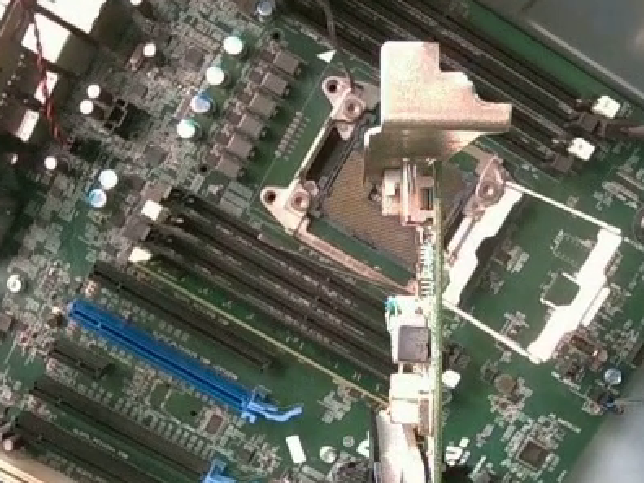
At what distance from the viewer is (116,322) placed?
0.299m

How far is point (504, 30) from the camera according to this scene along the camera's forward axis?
0.286 metres

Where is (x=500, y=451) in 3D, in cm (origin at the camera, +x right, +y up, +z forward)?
(8.6, -10.1, 29.7)

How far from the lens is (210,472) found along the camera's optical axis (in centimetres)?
29.1

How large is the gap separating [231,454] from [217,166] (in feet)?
0.442

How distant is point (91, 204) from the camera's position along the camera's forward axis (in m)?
0.291

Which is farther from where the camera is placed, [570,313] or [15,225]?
[15,225]

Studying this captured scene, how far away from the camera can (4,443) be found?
0.972ft

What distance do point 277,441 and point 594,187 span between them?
19.0 centimetres

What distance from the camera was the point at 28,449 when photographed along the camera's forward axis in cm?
30.4

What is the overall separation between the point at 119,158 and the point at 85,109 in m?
0.025

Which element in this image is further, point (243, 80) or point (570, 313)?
point (243, 80)

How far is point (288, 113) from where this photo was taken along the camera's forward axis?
0.960 feet

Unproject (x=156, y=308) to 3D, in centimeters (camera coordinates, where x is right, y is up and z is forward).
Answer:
(-7.4, -3.1, 29.4)

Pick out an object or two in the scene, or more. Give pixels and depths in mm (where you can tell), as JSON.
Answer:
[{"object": "gpu", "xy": [422, 376]}, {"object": "motherboard", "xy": [208, 148], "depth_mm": 295}, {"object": "processor socket", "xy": [339, 173], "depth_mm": 291}]

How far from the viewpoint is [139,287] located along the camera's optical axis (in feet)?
0.970

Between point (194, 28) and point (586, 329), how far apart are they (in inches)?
8.81
